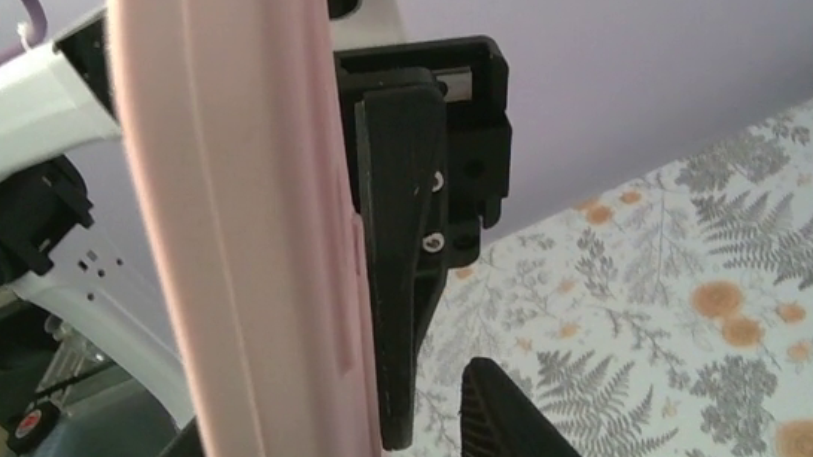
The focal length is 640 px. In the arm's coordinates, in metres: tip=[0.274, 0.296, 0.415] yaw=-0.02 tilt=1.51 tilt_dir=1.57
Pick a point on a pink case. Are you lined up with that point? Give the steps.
Pink case: pixel (221, 51)
Going straight down, the gripper lands: below the image
Gap right in the image ≈ 0.016 m
Gap up in the image ≈ -0.020 m (measured parallel to the ground, though from here the point appears above the landing spot)
Image right, in the arm's axes = (cos(yaw), sin(yaw)) = (cos(-0.02), sin(-0.02)) = (1.000, -0.020)
Image up, in the arm's axes = (-sin(yaw), cos(yaw)) = (0.020, 1.000)
Move = gap right × image right + gap up × image up = 0.016 × (1.000, -0.020) + (-0.020) × (0.020, 1.000) = (0.016, -0.020) m
Target = tip + move = (0.274, 0.296) + (0.016, -0.020) = (0.290, 0.276) m
Distance to move = √(0.016² + (-0.020)²) = 0.026 m
Lined up (within 0.02 m)? 0.026 ≥ 0.02, so no
